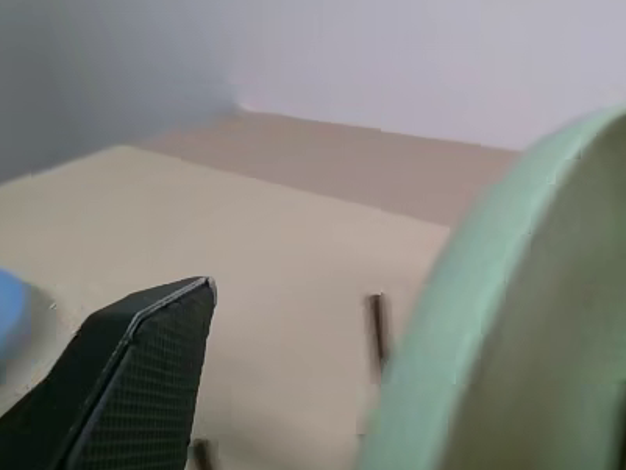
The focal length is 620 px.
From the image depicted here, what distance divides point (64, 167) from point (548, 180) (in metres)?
0.825

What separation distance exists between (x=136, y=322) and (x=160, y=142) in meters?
0.841

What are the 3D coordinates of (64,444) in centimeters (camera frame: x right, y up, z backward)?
(-2.3, -2.0, -6.0)

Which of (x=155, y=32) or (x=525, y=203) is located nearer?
(x=525, y=203)

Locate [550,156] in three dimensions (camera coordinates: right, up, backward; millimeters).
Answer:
(43, 14, -109)

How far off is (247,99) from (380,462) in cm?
84.9

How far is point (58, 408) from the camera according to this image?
64 millimetres

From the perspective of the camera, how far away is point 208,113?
96.5cm

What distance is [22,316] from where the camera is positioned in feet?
1.461

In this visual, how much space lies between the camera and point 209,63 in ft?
3.020

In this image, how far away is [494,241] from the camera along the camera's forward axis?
0.315ft

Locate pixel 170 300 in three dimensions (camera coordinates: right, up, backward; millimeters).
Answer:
(-19, -9, -85)

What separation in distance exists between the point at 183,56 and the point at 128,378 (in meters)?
0.939

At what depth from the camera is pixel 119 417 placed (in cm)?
6.8

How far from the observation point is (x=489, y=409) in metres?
0.143

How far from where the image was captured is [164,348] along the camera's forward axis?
0.267 ft

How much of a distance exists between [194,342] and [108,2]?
1038 mm

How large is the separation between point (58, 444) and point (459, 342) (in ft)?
0.178

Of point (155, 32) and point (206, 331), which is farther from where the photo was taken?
point (155, 32)

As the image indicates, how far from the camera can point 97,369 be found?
2.70 inches
